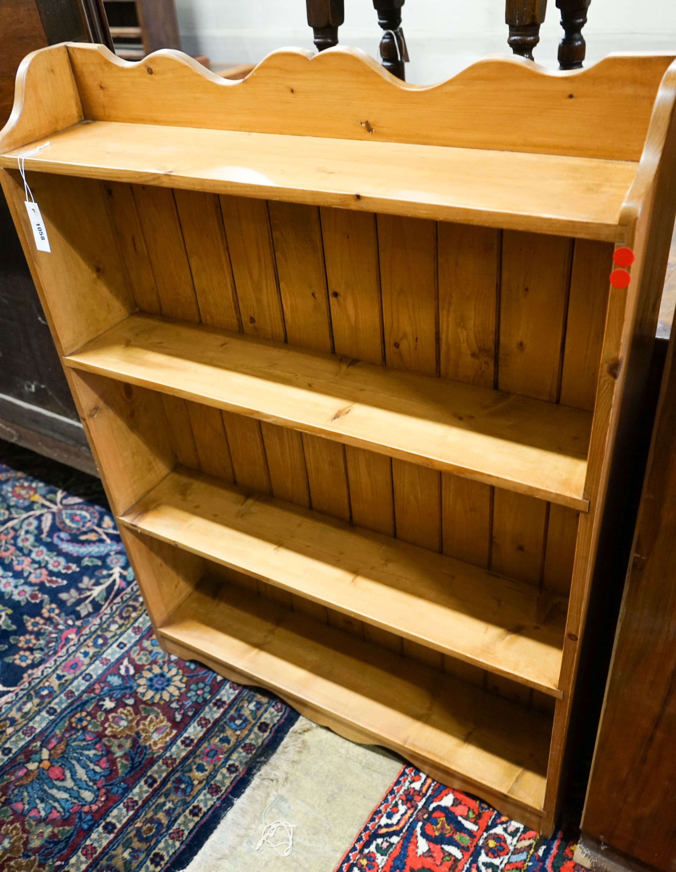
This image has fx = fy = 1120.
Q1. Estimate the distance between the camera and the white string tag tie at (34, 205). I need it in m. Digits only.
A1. 1.72

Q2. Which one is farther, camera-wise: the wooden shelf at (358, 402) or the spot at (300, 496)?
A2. spot at (300, 496)

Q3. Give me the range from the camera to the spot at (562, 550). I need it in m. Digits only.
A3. 1.76

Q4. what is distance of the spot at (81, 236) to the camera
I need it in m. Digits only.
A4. 1.83

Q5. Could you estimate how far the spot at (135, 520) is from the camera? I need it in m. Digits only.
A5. 2.05

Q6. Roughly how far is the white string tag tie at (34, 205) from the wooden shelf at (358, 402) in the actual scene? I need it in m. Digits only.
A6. 0.58

